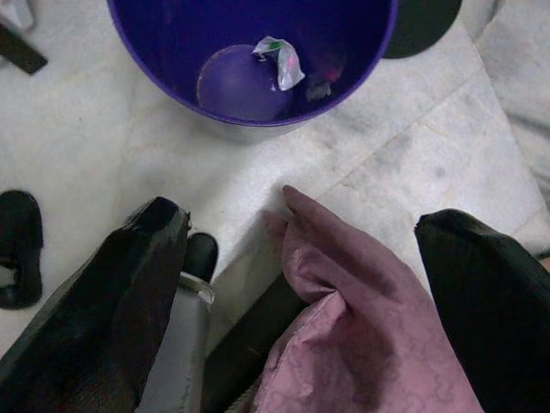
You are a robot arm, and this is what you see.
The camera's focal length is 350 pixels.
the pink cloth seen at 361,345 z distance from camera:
9 inches
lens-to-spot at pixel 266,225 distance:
24 inches
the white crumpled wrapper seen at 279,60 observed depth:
22 inches
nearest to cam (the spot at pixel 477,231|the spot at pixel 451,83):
the spot at pixel 477,231
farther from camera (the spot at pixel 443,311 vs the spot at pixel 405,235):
the spot at pixel 405,235
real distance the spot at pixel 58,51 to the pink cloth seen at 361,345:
26 inches
